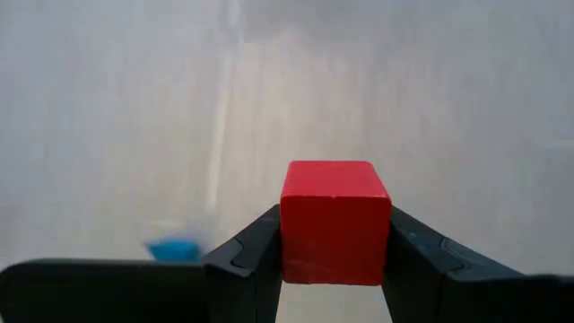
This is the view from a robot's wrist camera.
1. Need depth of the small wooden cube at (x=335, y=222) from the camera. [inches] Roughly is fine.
Depth: 3 inches.
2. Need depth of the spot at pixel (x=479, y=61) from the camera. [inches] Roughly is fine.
Depth: 9 inches.
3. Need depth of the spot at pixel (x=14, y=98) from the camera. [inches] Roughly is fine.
Depth: 10 inches.
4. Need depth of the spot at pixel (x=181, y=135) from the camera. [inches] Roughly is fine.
Depth: 9 inches.
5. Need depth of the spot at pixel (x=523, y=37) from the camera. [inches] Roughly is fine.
Depth: 9 inches.
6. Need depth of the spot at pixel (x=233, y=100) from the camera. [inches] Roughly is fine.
Depth: 9 inches.
